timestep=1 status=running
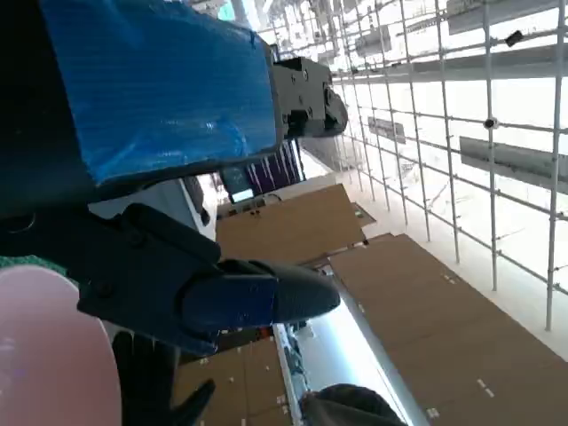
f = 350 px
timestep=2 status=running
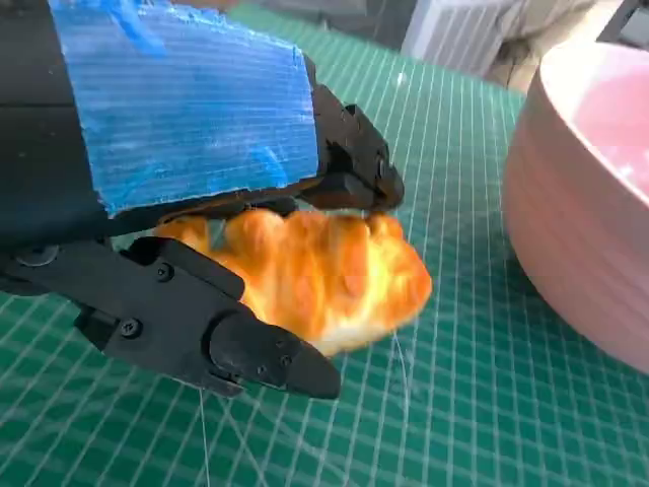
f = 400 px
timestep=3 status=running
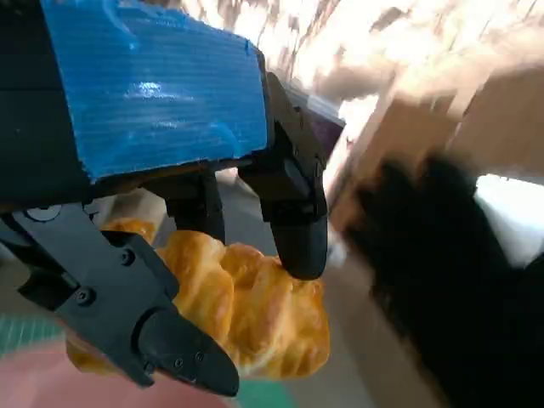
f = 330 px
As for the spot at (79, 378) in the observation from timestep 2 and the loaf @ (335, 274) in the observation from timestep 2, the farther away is the spot at (79, 378) in the observation from timestep 2.
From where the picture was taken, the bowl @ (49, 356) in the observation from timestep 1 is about 29 cm away.
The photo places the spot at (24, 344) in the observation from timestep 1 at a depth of 27 cm.
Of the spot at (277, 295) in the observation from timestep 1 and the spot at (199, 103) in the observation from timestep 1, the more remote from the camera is the spot at (277, 295) in the observation from timestep 1.
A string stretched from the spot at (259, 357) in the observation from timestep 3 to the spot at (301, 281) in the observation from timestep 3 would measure 3 cm.
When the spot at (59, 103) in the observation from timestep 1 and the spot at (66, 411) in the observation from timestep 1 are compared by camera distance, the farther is the spot at (66, 411) in the observation from timestep 1.
